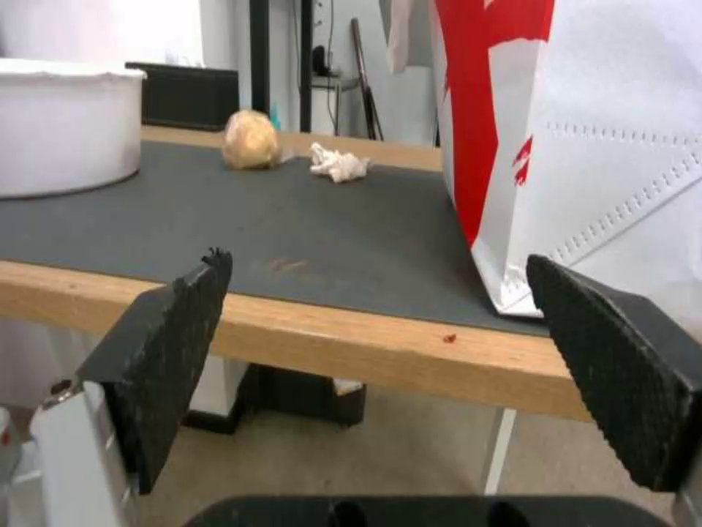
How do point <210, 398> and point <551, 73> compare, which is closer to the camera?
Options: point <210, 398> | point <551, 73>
point <551, 73>
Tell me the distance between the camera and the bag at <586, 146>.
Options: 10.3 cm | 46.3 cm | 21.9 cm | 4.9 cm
21.9 cm
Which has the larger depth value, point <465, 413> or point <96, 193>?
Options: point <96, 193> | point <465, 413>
point <465, 413>
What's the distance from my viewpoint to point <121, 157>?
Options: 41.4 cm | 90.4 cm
41.4 cm
